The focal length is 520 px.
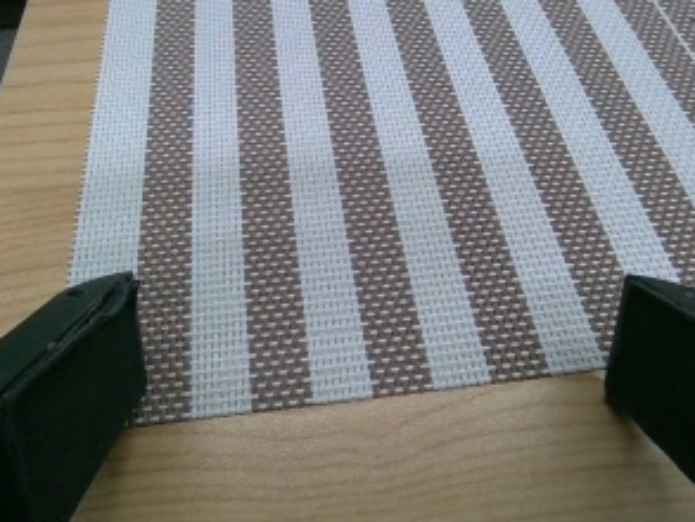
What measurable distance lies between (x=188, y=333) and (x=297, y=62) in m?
0.081

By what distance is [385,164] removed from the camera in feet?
0.406

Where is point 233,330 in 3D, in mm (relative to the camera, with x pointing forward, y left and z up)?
(102, 23, -14)

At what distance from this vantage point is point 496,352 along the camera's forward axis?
0.332 ft

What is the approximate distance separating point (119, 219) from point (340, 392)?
64mm

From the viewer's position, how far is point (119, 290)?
3.22 inches

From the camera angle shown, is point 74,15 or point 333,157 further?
point 74,15

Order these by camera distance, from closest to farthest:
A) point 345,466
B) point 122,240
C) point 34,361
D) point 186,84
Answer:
point 34,361 → point 345,466 → point 122,240 → point 186,84

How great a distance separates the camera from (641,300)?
81 millimetres

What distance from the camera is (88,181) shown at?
0.395ft

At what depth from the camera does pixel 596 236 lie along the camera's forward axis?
11.5 cm

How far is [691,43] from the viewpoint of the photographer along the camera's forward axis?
0.485 feet

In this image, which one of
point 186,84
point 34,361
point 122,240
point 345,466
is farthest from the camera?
point 186,84

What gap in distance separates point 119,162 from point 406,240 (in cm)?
7.1

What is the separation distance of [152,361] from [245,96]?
73 millimetres

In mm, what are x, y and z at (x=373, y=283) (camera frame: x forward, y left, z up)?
(108, -5, -5)

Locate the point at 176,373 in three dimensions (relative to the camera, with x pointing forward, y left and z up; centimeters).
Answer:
(9.8, 3.3, -2.2)

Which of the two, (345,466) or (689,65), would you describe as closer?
(345,466)

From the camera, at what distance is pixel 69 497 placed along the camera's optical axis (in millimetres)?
65

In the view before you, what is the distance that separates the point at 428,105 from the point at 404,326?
0.062 meters

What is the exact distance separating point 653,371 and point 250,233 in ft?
0.261

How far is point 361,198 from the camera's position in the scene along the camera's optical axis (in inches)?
4.68
